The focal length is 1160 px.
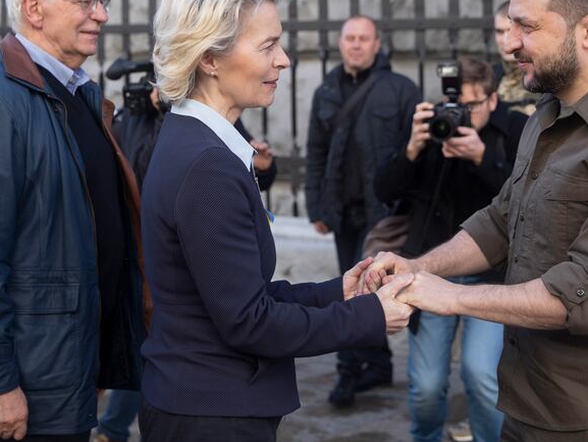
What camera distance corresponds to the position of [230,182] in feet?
7.94

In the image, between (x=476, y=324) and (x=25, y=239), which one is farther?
(x=476, y=324)

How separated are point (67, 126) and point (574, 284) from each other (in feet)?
4.93

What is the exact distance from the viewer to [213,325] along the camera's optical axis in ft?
8.09

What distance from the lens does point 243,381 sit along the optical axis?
2.48 meters

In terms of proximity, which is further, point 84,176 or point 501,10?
point 501,10

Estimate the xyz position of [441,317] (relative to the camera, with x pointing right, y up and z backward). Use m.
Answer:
(0.55, -0.36, -4.35)

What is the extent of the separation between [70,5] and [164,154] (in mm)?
1015

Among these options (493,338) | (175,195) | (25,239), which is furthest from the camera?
(493,338)

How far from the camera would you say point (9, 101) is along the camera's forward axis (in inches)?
119

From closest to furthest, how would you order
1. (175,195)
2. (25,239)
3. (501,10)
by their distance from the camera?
(175,195), (25,239), (501,10)

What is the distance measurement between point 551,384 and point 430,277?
14.4 inches

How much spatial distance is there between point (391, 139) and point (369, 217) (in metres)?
0.41

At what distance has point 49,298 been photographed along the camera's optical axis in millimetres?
3055

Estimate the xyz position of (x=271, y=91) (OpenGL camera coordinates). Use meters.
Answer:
(-0.05, 0.30, -2.67)

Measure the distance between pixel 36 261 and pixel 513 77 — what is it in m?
2.83

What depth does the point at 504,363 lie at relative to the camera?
9.03 feet

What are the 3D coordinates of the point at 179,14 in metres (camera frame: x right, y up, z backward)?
(-0.25, 0.45, -2.52)

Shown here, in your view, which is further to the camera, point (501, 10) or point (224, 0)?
point (501, 10)

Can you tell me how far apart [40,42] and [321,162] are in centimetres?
287

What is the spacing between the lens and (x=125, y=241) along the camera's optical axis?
11.4ft

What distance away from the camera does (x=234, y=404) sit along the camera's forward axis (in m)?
2.46

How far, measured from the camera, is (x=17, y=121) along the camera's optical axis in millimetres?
3017
